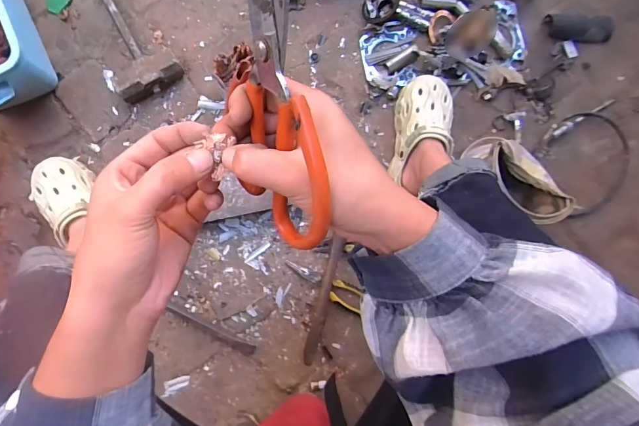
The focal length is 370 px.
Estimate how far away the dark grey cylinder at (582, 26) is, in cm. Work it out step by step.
Edge pixels: (542, 23), (614, 27)
Actual size ≈ 13.6 cm
Apparent size = √((614 - 542)² + (27 - 23)²) = 72 px
Depth = focal length · actual size / apparent size = 370 · 13.6 / 72 = 69.9 cm
